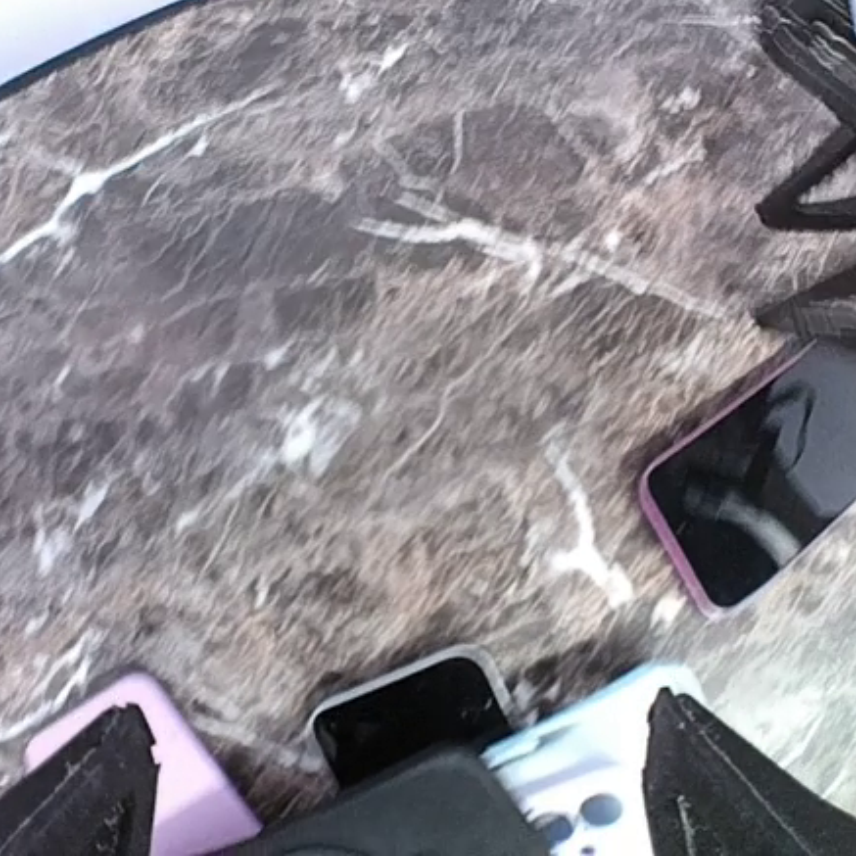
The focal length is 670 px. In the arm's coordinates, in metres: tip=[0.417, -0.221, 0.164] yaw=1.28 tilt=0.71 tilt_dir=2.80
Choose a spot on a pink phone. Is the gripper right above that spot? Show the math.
Pink phone: at (202, 815)
Where the gripper would land: (381, 650)
Offset right in the image ≈ -0.068 m
Offset up in the image ≈ -0.067 m
Image right, in the arm's axes = (cos(yaw), sin(yaw)) = (cos(1.28), sin(1.28)) = (0.287, 0.958)
Image up, in the arm's axes = (-sin(yaw), cos(yaw)) = (-0.958, 0.287)
Move = offset right × image right + offset up × image up = -0.068 × (0.287, 0.958) + (-0.067) × (-0.958, 0.287) = (0.045, -0.084) m
Goal = tip + move = (0.417, -0.221) + (0.045, -0.084) = (0.462, -0.305) m
Length of the move = √(0.045² + (-0.084)²) = 0.095 m
Lined up (within 0.02 m)? 0.095 ≥ 0.02, so no
